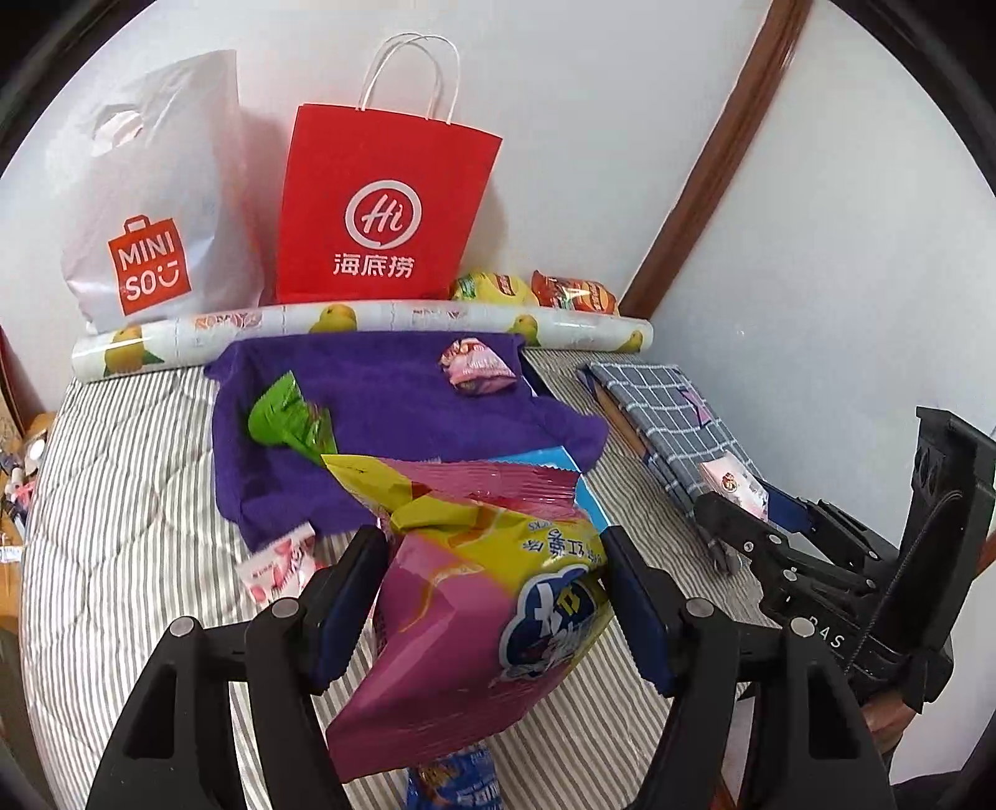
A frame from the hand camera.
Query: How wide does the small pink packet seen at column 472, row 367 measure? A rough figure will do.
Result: 3in
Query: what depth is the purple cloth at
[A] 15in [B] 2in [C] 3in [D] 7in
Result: A
